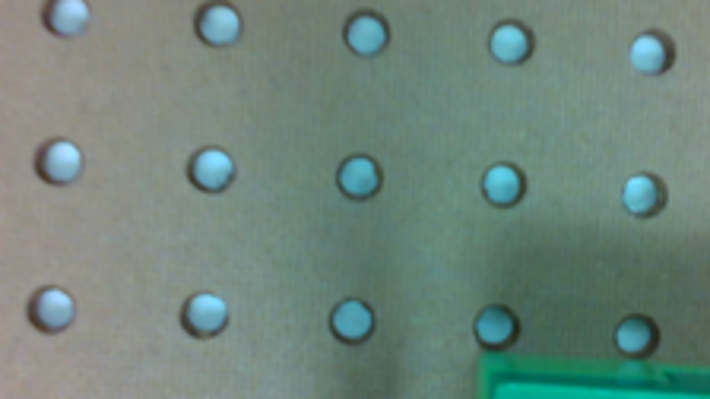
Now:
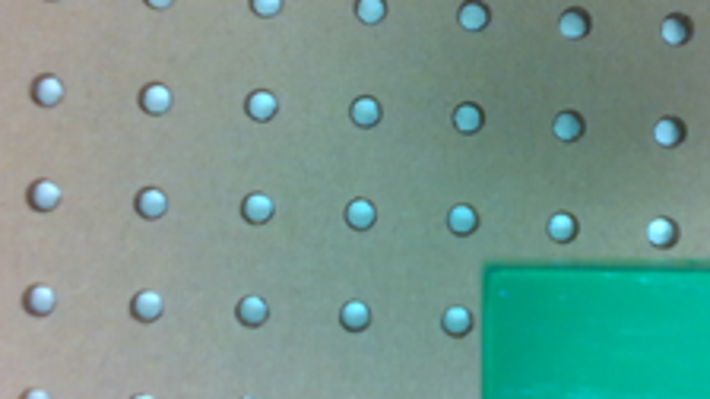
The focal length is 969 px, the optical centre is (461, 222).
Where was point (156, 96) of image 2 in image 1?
[61, 158]
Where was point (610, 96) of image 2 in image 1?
[702, 155]
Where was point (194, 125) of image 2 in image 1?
[116, 199]
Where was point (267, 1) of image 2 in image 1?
[220, 24]
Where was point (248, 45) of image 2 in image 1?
[193, 87]
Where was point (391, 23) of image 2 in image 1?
[395, 55]
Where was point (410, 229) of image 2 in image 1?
[422, 344]
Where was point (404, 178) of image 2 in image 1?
[413, 272]
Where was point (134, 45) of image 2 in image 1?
[30, 87]
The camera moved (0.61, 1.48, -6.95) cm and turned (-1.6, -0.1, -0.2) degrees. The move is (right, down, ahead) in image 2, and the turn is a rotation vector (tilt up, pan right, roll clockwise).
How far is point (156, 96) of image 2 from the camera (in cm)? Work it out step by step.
In image 1: (61, 158)
Lens distortion: small
Corrected for the turn = (61, 158) rotated by (1.6, 0.1, 0.2) degrees = (62, 129)
Disparity in x = 62 - 156 = -94 px
Pixels from centre = 62 - 461 = -399 px
Depth = (focal length * move right - pixels from centre * move ahead) / disparity = (969 * 0.61 - (-399) * (-6.95)) / (-94) = (591.09 - 2773.05) / (-94) = -2181.96 / (-94) = 23.2 cm
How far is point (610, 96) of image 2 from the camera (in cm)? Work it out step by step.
In image 1: (702, 155)
Lens distortion: small
Corrected for the turn = (702, 155) rotated by (1.6, 0.1, 0.2) degrees = (705, 129)
Disparity in x = 705 - 610 = 95 px
Pixels from centre = 705 - 461 = 244 px
Depth = (focal length * move right - pixels from centre * move ahead) / disparity = (969 * 0.61 - 244 * (-6.95)) / 95 = (591.09 - (-1695.8)) / 95 = 2286.89 / 95 = 24.1 cm
